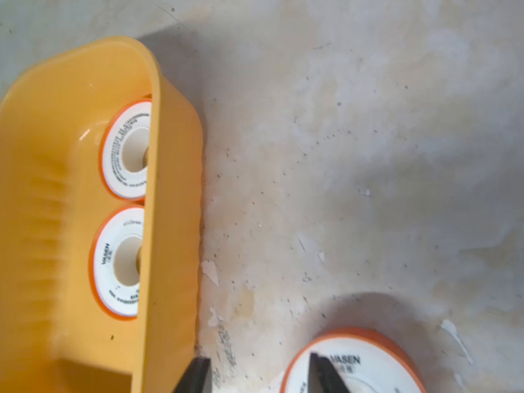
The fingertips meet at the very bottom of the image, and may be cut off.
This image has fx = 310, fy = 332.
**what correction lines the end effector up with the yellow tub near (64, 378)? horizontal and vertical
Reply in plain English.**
Slide 15 centimetres to the left and 14 centimetres down.

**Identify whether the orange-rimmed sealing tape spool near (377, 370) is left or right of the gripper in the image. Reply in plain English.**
Right for the orange-rimmed sealing tape spool near (377, 370).

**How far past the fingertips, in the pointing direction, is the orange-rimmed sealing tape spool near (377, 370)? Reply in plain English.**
3 centimetres ahead.

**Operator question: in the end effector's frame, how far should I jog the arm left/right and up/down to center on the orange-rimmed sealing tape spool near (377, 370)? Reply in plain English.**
To center the orange-rimmed sealing tape spool near (377, 370) on the tool axis, the gripper moves 6 centimetres to the right and 4 centimetres down.

